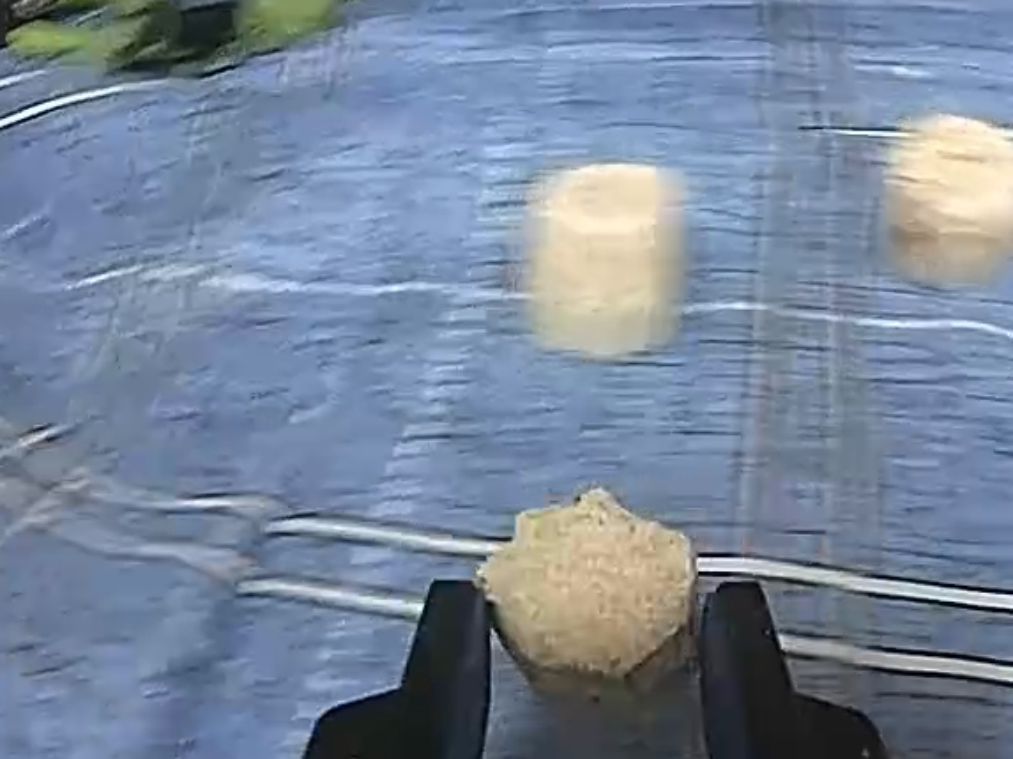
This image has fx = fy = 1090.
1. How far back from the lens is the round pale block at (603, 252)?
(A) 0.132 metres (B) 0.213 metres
B
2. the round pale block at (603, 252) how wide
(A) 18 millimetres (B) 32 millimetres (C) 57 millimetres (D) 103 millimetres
B
